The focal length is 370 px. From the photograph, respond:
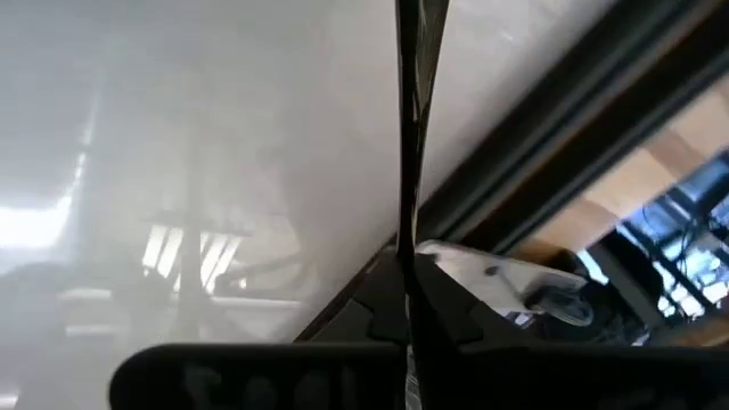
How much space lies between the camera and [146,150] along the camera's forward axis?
0.124m

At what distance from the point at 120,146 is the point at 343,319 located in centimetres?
10.2

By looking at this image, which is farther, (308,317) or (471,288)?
(308,317)

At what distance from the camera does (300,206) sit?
16.4 centimetres

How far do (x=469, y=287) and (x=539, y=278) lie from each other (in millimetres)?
52

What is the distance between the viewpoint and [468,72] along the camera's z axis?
136mm

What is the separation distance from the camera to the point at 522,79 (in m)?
0.144

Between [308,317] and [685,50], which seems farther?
[308,317]

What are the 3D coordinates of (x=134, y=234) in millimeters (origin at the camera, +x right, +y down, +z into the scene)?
(-94, 10, 148)

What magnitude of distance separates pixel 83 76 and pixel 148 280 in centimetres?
10.0

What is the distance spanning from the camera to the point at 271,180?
149 mm

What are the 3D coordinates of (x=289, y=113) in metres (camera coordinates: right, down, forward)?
(-0.027, -0.033, 0.129)

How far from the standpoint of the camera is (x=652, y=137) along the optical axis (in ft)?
0.513

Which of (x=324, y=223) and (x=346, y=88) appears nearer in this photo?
(x=346, y=88)

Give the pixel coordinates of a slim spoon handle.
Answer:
(407, 136)

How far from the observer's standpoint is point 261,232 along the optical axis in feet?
0.555

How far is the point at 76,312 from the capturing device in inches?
6.77

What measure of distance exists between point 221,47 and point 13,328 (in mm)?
168
